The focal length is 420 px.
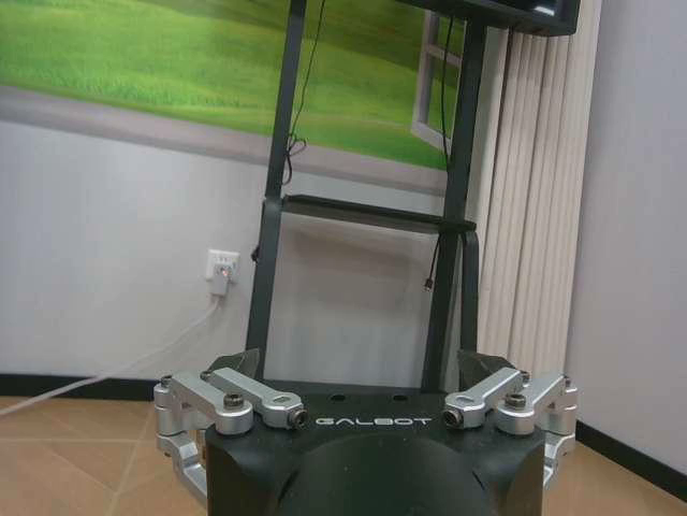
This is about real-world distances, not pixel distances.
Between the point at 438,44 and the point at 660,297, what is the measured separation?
3.178 feet

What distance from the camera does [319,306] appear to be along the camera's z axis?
1262 mm

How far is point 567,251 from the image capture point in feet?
4.268

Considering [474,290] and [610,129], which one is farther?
[610,129]

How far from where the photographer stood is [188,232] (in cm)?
115.7

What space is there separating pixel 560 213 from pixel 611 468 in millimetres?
720

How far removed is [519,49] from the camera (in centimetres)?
124.4

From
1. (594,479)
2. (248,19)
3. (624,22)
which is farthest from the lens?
(624,22)

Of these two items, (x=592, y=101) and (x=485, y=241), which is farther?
(x=592, y=101)

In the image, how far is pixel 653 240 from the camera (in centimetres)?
112.0

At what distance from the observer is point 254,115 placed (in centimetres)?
118.6

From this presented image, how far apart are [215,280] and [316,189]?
388 millimetres

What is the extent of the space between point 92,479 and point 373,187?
3.236 ft

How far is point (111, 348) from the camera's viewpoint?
3.680ft

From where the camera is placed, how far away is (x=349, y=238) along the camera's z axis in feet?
4.172

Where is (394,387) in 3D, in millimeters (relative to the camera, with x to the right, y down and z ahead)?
(173, 381, 1269)

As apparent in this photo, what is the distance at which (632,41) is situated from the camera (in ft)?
4.080

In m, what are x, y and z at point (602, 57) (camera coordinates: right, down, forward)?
(0.852, -0.656, 1.334)

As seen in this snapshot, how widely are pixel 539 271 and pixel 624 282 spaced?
222 millimetres

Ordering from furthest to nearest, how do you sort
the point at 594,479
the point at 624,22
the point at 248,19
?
the point at 624,22 → the point at 248,19 → the point at 594,479

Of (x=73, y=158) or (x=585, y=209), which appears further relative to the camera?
(x=585, y=209)

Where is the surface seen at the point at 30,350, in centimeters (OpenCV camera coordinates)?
(-79.1, 23.0, 107.5)

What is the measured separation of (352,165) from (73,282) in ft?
2.725
